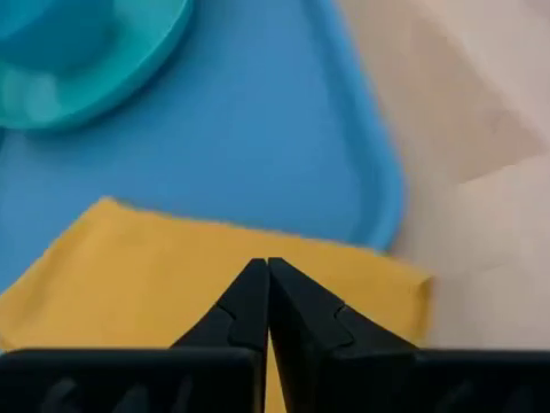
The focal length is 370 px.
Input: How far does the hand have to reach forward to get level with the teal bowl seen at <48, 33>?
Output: 0.226 m
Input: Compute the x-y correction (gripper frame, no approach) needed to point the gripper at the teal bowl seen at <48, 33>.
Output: 0.154 m left / 0.083 m up
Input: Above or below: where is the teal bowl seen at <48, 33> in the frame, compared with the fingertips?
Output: above
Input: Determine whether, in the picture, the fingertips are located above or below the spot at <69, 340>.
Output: above
